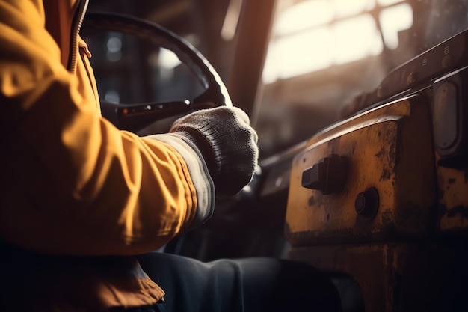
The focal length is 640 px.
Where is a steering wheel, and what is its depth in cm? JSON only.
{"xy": [182, 52], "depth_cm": 103.0}
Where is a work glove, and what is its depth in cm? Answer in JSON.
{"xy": [223, 145], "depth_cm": 73.7}
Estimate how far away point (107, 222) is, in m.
0.62
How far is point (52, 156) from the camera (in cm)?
59.3
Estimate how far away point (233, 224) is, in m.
1.29
